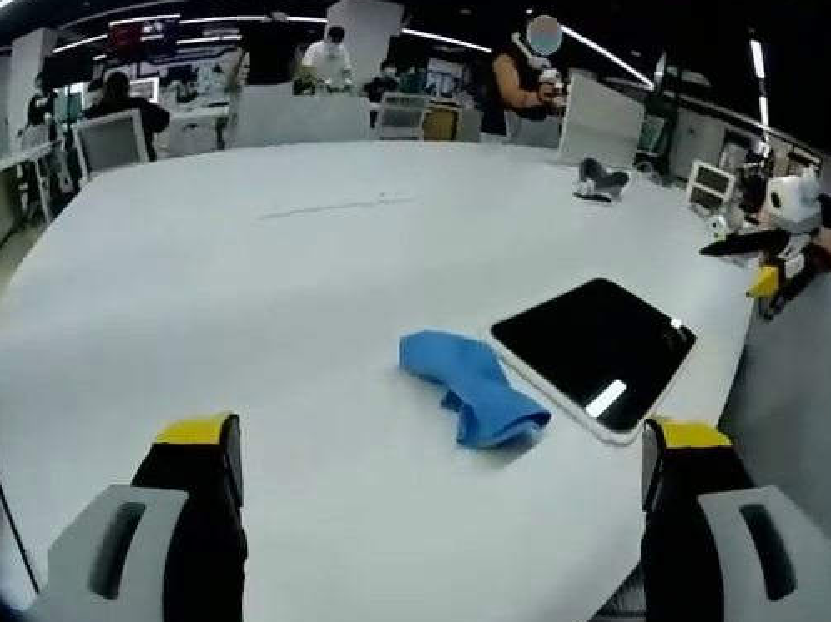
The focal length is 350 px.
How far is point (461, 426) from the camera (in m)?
0.228
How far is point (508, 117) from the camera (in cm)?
173.7
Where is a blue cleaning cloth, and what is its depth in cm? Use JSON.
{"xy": [469, 384], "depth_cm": 24.3}
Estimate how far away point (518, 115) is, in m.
1.721
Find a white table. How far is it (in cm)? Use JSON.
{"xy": [224, 302], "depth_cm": 32.1}
